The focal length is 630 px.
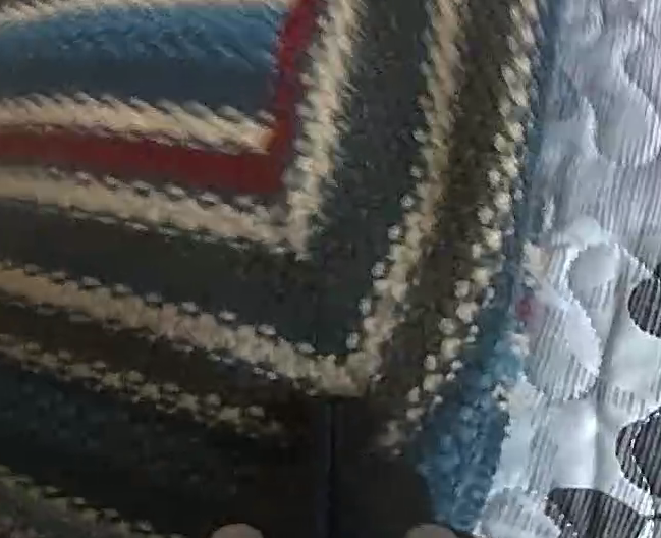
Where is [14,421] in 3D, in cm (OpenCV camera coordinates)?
(-7.6, 3.6, 13.3)

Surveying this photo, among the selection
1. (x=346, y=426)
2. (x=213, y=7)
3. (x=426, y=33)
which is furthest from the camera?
(x=213, y=7)

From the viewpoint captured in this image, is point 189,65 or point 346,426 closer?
point 346,426

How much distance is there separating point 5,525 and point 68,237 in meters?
0.072

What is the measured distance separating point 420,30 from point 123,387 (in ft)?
0.333

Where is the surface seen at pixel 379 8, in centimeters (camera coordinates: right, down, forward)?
(1.1, -6.0, 13.6)

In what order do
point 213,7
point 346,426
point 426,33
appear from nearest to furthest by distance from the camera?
point 346,426 → point 426,33 → point 213,7

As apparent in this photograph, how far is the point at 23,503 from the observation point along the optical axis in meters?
0.127

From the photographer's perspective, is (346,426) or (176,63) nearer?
(346,426)

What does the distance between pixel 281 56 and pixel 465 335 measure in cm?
7.6

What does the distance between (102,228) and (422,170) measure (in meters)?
0.074

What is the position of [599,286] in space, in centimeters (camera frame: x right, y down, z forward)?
(6.7, 0.4, 14.7)

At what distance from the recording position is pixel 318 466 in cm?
9.8

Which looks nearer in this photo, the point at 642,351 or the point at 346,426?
the point at 346,426

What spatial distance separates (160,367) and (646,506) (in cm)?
11.6

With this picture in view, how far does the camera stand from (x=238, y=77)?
0.141 metres

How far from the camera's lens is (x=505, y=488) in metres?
0.142

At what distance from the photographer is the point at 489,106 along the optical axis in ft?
0.407

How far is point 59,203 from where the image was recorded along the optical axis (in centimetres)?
14.5

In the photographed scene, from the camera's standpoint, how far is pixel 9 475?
0.427 feet

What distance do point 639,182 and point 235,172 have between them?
10.3 centimetres

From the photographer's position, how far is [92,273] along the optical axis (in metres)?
0.137

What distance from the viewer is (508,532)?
138mm
